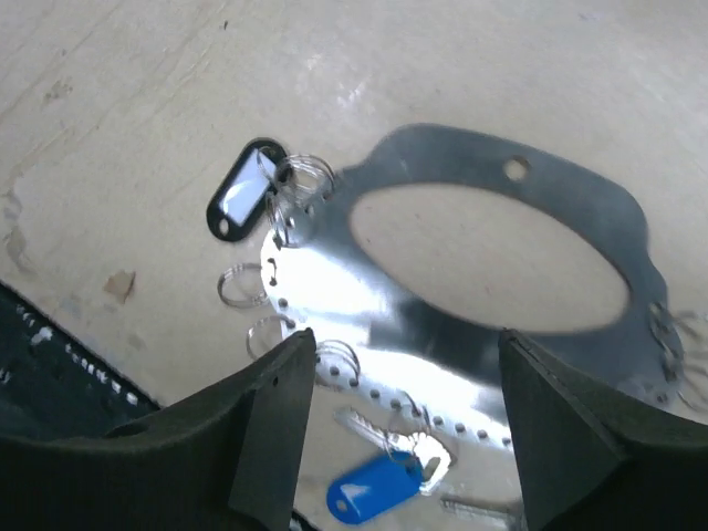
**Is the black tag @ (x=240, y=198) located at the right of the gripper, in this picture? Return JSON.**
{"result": false}

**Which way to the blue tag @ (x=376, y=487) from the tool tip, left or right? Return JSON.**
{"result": "left"}

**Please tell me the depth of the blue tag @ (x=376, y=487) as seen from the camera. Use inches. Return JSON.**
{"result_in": 8.1}

